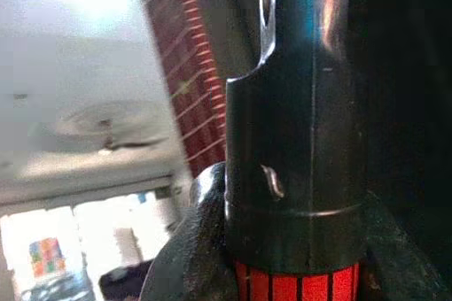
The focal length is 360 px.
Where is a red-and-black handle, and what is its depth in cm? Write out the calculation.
Pixel: (296, 138)
Edges: (227, 163), (364, 165)
Size in pixels = sqrt((364 - 227)**2 + (165 - 163)**2) = 137 px
True size ~ 2.3 cm
Depth = focal length * true size / size in pixels = 360 * 2.3 / 137 = 6.0 cm
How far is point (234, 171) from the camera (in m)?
0.060
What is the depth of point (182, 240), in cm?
6.5
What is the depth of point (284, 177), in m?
0.056
